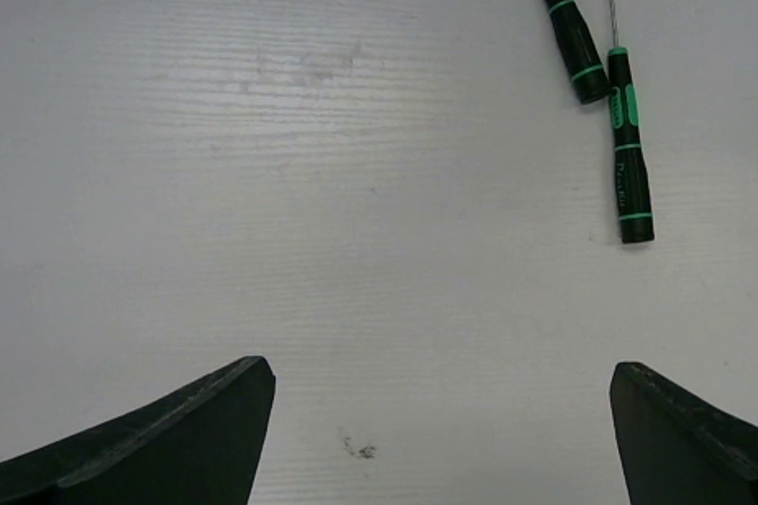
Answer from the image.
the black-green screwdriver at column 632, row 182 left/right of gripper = right
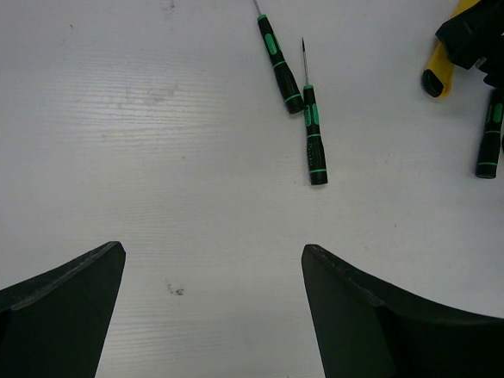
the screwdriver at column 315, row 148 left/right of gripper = right
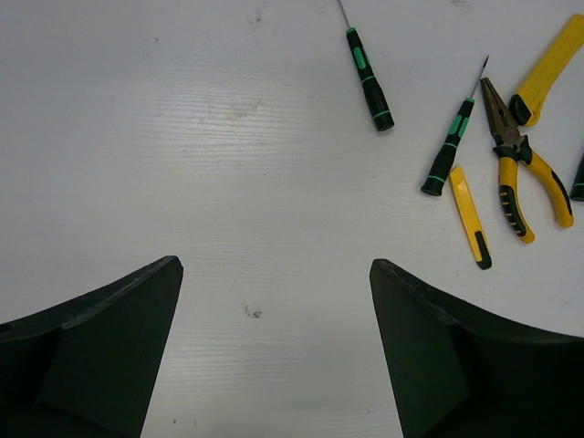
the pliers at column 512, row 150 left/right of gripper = right
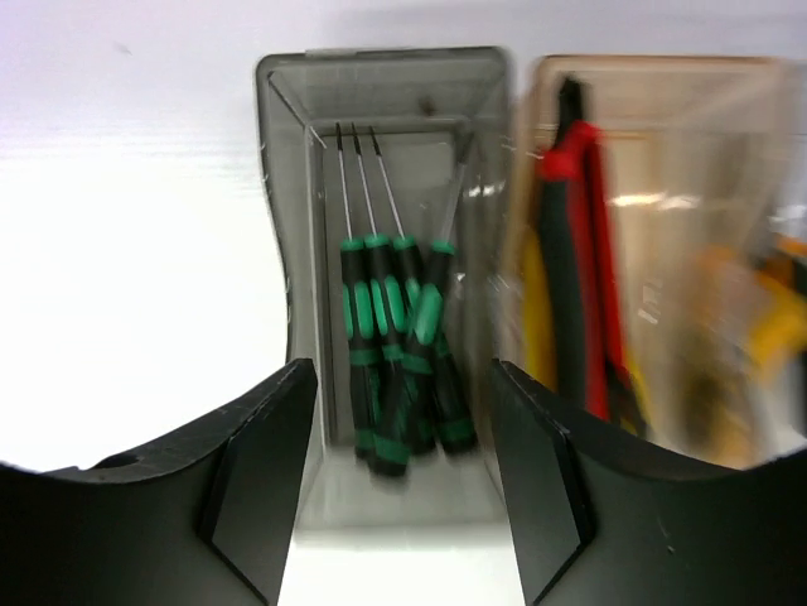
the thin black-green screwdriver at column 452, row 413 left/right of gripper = right
